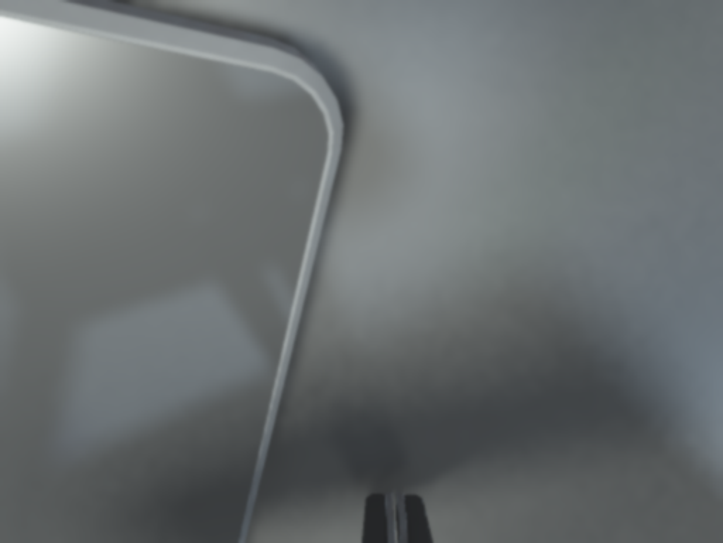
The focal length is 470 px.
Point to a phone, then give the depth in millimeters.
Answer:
(148, 266), 59 millimeters

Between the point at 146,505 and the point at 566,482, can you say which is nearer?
the point at 146,505

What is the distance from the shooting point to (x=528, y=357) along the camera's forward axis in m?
0.11

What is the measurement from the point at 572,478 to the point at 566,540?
5.9 cm

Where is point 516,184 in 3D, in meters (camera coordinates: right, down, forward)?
(0.025, -0.014, 0.076)

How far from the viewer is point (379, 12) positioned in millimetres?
56

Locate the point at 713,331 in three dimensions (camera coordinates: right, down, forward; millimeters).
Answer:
(90, 15, 121)

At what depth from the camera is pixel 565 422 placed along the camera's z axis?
0.13m

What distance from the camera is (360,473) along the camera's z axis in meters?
0.12

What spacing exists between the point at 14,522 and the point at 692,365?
0.16 meters

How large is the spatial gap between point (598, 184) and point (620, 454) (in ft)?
0.37

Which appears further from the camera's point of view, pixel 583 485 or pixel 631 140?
pixel 583 485

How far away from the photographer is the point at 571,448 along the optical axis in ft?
0.47

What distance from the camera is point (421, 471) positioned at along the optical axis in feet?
0.42

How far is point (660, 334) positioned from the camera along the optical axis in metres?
0.12

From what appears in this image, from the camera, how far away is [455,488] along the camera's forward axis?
13.9 cm

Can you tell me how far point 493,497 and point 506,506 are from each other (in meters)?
0.01

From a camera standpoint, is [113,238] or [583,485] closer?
[113,238]
